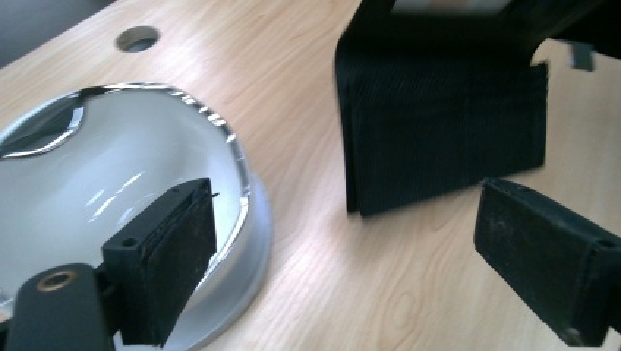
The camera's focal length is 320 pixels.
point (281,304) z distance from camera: 21.6 cm
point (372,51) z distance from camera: 18.7 cm
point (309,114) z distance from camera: 30.5 cm
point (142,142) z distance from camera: 20.6 cm
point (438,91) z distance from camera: 20.6 cm
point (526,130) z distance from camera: 24.6 cm
